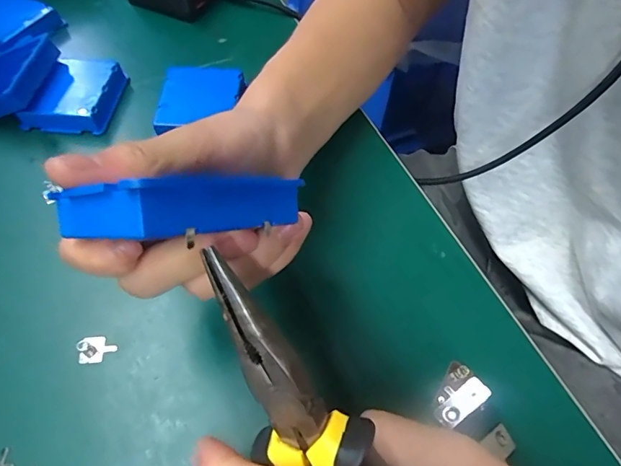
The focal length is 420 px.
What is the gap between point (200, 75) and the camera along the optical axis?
33.4 centimetres

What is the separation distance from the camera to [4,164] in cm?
30.8

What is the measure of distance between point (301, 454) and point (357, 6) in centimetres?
28.8

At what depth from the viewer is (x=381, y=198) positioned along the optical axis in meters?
0.286

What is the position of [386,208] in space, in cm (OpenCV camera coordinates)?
(5.1, -1.6, 28.4)

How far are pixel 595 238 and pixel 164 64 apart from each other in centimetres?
37.8

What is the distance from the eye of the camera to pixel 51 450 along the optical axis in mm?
210

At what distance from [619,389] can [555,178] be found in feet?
0.548

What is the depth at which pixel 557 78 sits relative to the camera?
0.276 m

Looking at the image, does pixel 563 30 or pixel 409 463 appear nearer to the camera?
pixel 409 463

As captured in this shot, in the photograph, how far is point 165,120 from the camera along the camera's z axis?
0.312 meters

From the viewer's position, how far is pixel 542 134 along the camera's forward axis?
290mm

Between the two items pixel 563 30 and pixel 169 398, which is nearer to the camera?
pixel 169 398

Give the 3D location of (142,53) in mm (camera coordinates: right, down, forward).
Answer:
(-146, -157, 367)

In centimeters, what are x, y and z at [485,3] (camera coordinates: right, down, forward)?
(10.7, -14.0, 26.0)

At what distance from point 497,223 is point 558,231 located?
0.155 ft

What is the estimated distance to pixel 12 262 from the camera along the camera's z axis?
0.271 meters

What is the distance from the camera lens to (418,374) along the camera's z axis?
0.236m

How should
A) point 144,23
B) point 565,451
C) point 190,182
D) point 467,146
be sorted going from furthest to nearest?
point 144,23 → point 467,146 → point 565,451 → point 190,182

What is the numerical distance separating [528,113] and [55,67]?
1.187 ft

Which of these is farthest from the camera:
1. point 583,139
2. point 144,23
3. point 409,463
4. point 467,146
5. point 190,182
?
point 144,23

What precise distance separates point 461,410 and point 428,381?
0.022 meters

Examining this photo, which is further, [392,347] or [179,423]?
[392,347]
